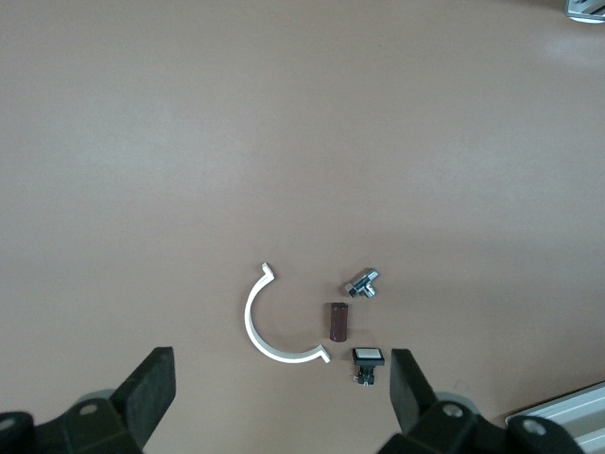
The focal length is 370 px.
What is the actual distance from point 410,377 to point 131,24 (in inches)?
25.84

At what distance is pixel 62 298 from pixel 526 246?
800 millimetres

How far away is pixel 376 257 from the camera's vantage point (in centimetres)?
62.8

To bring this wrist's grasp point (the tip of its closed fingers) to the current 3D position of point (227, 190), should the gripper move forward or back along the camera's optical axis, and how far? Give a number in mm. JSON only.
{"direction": "forward", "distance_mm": 440}

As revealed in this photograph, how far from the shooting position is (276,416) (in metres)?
0.650

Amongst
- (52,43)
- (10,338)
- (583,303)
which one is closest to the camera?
(52,43)

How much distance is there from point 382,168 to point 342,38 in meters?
0.219

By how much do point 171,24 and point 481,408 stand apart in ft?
2.784

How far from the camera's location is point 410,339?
2.124 ft

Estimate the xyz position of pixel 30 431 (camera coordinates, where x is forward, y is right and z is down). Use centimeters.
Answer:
(9.9, -7.5, 5.5)

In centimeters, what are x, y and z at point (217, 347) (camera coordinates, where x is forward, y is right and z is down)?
(63.1, -15.1, 20.1)

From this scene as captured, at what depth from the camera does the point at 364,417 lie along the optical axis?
25.95 inches

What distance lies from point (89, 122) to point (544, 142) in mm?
755

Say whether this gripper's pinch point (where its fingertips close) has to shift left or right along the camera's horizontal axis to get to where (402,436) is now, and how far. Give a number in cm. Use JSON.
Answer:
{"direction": "right", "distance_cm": 3.4}

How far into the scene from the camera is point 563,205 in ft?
2.082

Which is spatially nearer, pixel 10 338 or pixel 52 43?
pixel 52 43

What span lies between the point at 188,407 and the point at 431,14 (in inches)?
30.67

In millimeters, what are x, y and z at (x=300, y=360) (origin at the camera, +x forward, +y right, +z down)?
(626, -9, 222)

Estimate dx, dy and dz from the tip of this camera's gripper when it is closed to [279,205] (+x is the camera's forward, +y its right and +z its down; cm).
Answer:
(44.6, -3.3, -10.4)

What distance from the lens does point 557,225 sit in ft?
2.093

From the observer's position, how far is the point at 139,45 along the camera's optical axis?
57.2cm

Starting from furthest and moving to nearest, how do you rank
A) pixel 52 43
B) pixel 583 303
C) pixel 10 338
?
pixel 583 303 → pixel 10 338 → pixel 52 43

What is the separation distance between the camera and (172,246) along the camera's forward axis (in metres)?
0.609

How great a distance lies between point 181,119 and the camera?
588 mm

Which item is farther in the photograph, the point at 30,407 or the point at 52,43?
the point at 30,407

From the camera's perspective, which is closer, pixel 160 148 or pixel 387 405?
pixel 160 148

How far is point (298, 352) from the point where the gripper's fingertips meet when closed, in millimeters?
498
